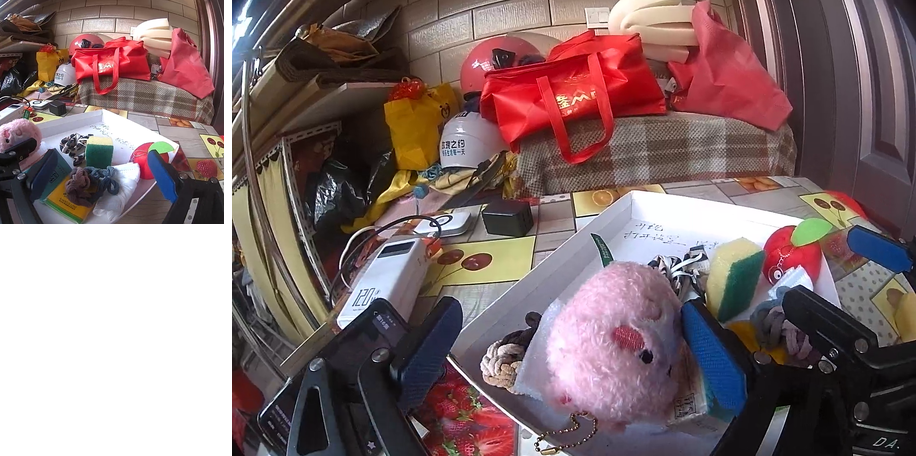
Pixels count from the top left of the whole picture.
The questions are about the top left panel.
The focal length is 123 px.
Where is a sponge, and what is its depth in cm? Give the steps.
Position in the image: (99, 151)
Endpoints: (85, 150), (112, 153)
Size in the image = √((112 - 85)² + (153 - 150)²) = 27 px
True size ≈ 4.2 cm
Distance from the camera = focal length × true size / size in the image = 123 × 4.2 / 27 = 19.1 cm
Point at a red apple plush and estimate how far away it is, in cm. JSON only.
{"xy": [143, 162], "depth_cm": 16.9}
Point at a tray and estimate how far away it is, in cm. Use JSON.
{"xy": [72, 119], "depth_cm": 32.2}
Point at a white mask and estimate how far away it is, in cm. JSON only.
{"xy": [123, 180], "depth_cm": 14.5}
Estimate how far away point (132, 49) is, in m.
0.496
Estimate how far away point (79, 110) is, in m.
0.460
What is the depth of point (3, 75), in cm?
73.8
